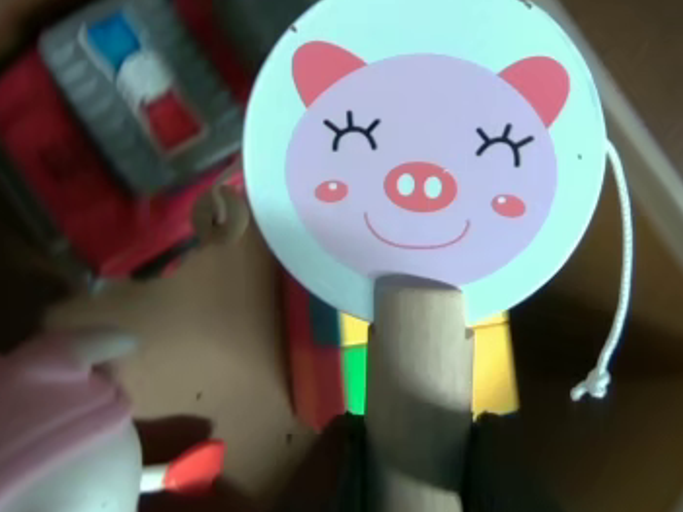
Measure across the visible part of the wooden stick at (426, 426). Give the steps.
True size ~ 1.4 cm
Edge pixels: (365, 424), (470, 428)
Apparent size = sqrt((470 - 365)**2 + (428 - 424)**2) = 105 px
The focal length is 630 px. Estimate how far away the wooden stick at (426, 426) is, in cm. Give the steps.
Depth = focal length * true size / apparent size = 630 * 1.4 / 105 = 8.4 cm
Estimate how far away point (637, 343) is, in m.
0.190
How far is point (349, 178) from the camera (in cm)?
8.4
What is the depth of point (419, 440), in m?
0.082
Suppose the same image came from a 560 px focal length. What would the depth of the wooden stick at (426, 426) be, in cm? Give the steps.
Depth = focal length * true size / apparent size = 560 * 1.4 / 105 = 7.5 cm
